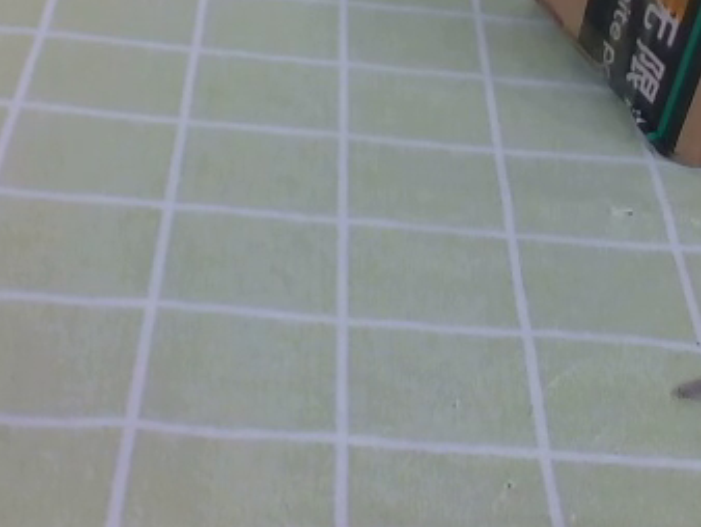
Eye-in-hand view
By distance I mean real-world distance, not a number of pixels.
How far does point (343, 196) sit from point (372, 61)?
approx. 72 mm
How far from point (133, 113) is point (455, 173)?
approx. 98 mm
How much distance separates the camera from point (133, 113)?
approx. 375 mm
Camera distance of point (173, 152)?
approx. 364 mm
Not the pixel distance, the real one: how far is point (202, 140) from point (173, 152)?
approx. 10 mm
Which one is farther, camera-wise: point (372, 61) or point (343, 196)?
point (372, 61)
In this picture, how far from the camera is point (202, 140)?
approx. 369 mm
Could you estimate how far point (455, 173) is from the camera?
approx. 370 mm
